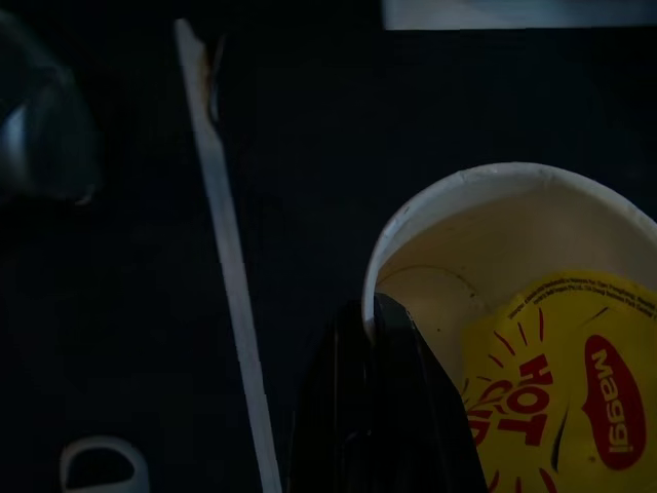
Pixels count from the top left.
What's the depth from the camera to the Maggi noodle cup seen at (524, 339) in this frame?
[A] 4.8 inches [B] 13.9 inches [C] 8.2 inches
[A]
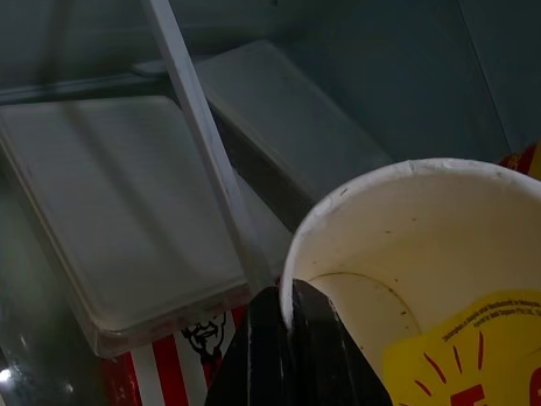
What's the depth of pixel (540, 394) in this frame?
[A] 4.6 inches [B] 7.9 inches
[A]
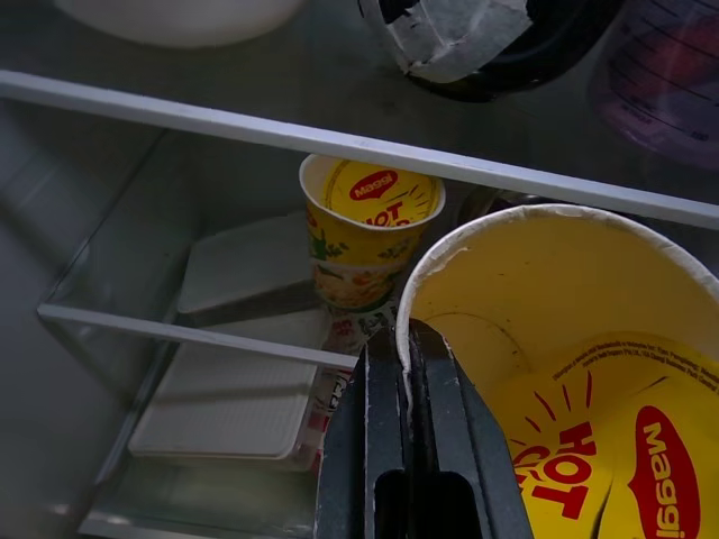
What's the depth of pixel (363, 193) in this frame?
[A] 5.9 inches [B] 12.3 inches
[B]
